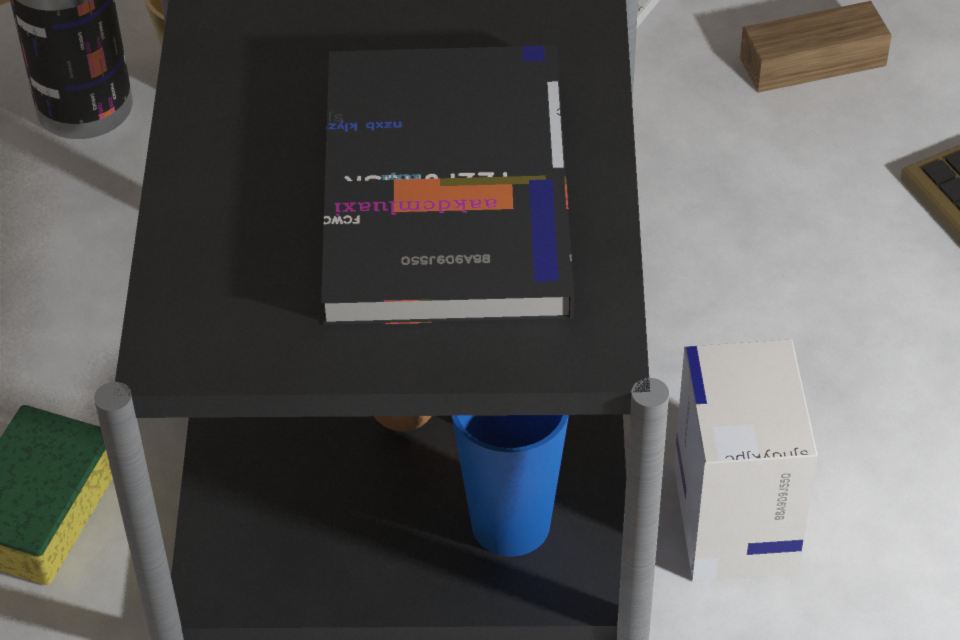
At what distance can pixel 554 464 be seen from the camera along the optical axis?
1.231 meters

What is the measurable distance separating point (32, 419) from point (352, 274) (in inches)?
12.10

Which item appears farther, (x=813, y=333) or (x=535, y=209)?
(x=813, y=333)

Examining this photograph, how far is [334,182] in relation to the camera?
116.9cm

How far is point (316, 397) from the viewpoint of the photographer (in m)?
1.100

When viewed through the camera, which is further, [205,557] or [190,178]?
[205,557]

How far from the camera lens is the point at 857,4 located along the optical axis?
158.0cm

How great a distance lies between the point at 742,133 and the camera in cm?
154.1

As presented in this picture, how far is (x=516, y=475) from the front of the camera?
121.7 centimetres

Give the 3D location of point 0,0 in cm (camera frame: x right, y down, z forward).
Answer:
(-66.1, -44.0, 304.0)

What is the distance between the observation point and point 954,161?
1.496m

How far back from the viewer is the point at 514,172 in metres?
1.172

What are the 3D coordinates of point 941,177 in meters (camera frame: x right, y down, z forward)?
(0.311, -0.096, 1.487)

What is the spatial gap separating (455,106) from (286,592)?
30.0 centimetres

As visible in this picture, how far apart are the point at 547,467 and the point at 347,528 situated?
0.147m

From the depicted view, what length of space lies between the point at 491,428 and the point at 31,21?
44.7 cm
